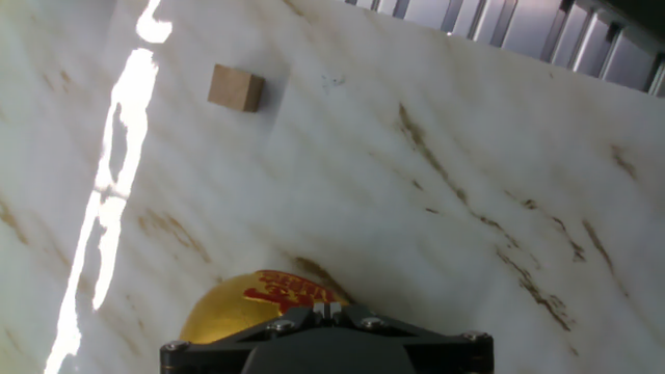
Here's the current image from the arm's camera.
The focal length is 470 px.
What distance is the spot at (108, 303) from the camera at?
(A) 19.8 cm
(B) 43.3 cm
B
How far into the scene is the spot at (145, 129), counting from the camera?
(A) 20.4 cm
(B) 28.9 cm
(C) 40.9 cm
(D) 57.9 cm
C
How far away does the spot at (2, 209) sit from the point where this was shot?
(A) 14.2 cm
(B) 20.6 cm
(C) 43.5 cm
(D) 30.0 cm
C
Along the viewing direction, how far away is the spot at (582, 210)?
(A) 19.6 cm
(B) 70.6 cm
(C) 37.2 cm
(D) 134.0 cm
C
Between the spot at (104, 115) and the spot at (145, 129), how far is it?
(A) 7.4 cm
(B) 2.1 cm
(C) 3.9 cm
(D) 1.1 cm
C
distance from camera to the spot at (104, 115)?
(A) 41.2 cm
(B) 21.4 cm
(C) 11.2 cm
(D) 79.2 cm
A
